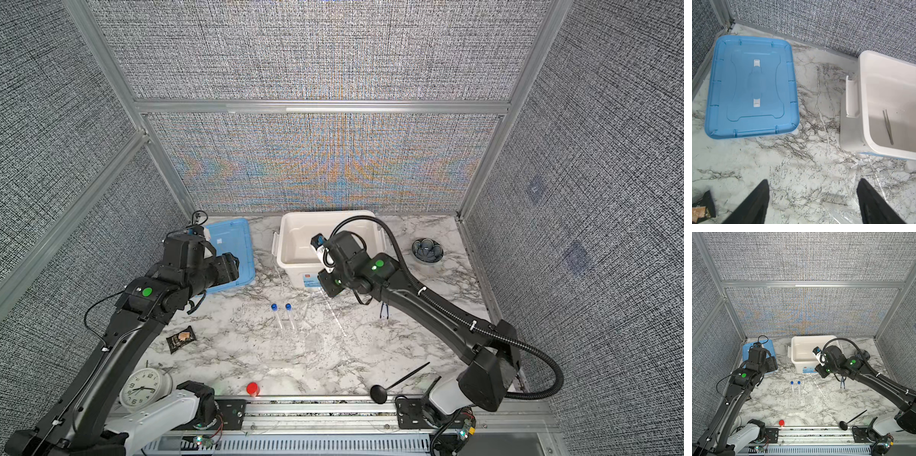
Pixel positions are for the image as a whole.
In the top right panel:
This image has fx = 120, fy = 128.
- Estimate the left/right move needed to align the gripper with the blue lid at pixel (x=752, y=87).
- Left 183 millimetres.
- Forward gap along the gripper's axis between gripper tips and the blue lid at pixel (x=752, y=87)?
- Approx. 326 millimetres.
